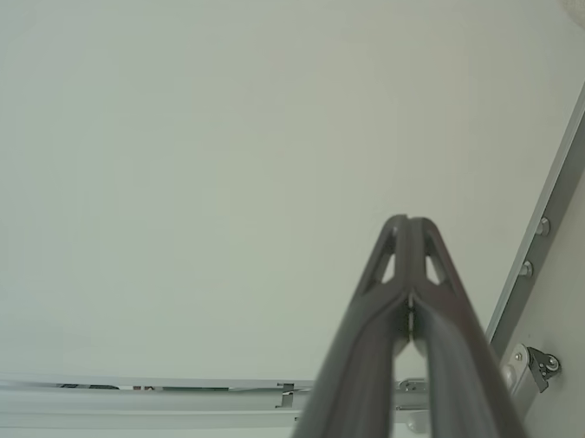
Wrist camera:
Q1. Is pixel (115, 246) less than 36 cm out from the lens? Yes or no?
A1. no

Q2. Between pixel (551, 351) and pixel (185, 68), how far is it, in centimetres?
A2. approx. 78.1 cm

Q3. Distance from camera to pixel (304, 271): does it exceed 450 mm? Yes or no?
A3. yes

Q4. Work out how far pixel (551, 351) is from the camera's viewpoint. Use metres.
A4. approx. 0.725 m

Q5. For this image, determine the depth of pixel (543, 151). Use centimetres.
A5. approx. 62.8 cm

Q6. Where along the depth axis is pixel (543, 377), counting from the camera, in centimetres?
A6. approx. 67.5 cm

